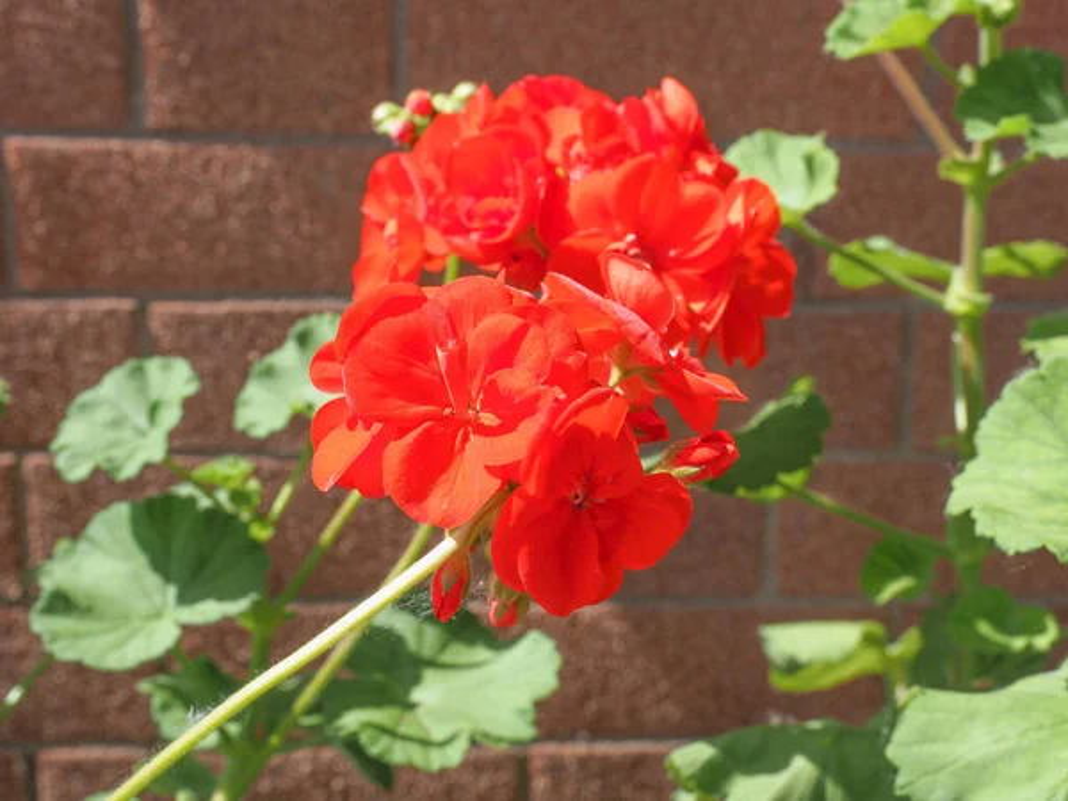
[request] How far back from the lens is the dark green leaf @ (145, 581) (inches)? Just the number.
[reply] 19.5
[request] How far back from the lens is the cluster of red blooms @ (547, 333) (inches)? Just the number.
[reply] 12.4
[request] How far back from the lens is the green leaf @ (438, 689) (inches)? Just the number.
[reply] 19.7
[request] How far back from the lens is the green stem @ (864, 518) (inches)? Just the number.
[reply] 19.1
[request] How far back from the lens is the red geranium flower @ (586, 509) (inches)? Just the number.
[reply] 12.7
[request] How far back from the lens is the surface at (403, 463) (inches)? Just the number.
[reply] 12.5
